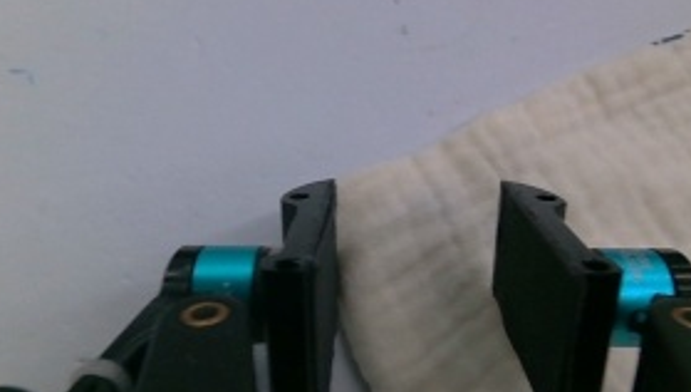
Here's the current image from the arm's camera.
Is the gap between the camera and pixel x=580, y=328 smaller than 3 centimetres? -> No.
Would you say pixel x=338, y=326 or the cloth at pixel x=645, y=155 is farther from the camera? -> It would be the cloth at pixel x=645, y=155.
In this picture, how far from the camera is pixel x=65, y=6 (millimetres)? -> 145 millimetres from the camera.
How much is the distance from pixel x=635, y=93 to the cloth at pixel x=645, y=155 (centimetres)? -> I get 2.2 centimetres.
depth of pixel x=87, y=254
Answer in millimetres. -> It's 109 millimetres away.
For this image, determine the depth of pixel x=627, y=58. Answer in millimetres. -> About 155 millimetres from the camera.
